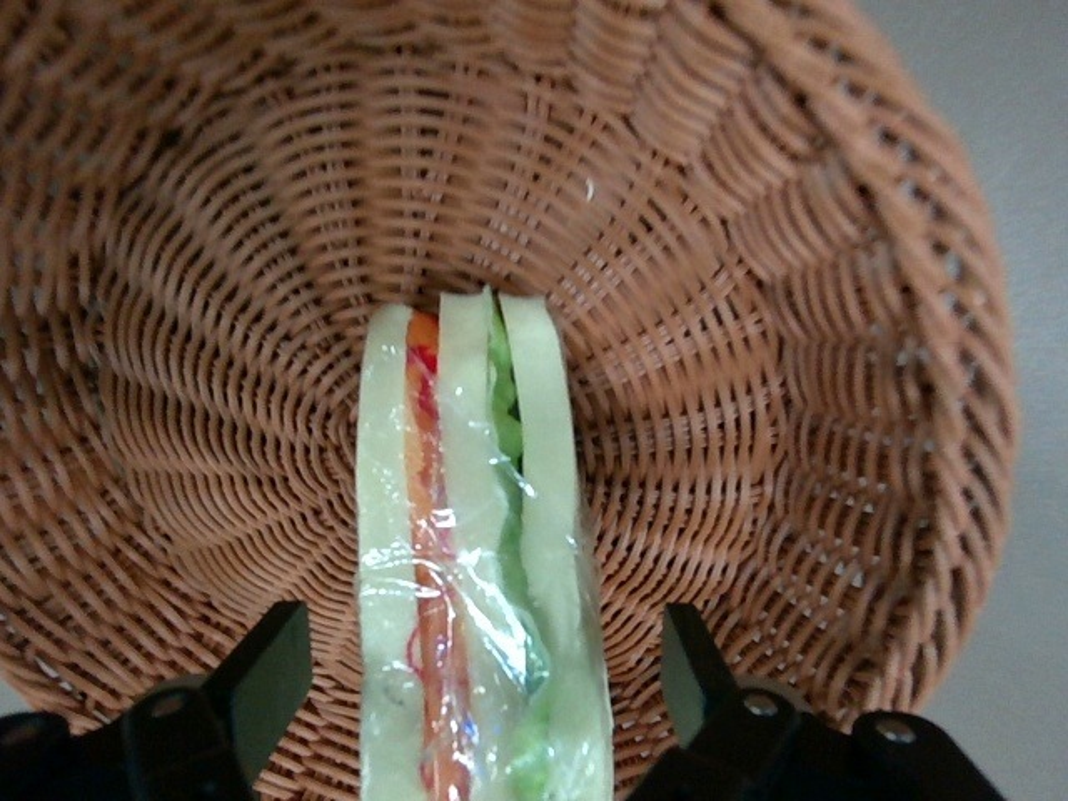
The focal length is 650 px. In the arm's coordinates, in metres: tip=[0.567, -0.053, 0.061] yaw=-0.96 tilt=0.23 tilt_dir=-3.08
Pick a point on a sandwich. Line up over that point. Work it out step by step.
Sandwich: pixel (476, 569)
Spot straight below the gripper: (490, 616)
Offset right in the image ≈ 0.002 m
Offset up in the image ≈ 0.028 m
Image right, in the arm's axes = (cos(yaw), sin(yaw)) = (cos(-0.96), sin(-0.96)) = (0.574, -0.819)
Image up, in the arm's axes = (-sin(yaw), cos(yaw)) = (0.819, 0.574)
Move = offset right × image right + offset up × image up = 0.002 × (0.574, -0.819) + 0.028 × (0.819, 0.574) = (0.024, 0.014) m
Goal = tip + move = (0.567, -0.053) + (0.024, 0.014) = (0.591, -0.039) m
Length of the move = √(0.024² + 0.014²) = 0.028 m
Lined up before moving (within 0.02 m)? 0.028 ≥ 0.02, so no
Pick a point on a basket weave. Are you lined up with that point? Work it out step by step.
Basket weave: pixel (768, 334)
Spot straight below the gripper: (490, 616)
Offset right in the image ≈ 0.070 m
Offset up in the image ≈ 0.063 m
Image right, in the arm's axes = (cos(yaw), sin(yaw)) = (cos(-0.96), sin(-0.96)) = (0.574, -0.819)
Image up, in the arm's axes = (-sin(yaw), cos(yaw)) = (0.819, 0.574)
Move = offset right × image right + offset up × image up = 0.070 × (0.574, -0.819) + 0.063 × (0.819, 0.574) = (0.092, -0.021) m
Goal = tip + move = (0.567, -0.053) + (0.092, -0.021) = (0.659, -0.074) m
Length of the move = √(0.092² + (-0.021)²) = 0.094 m
Lined up (within 0.02 m)? 0.094 ≥ 0.02, so no
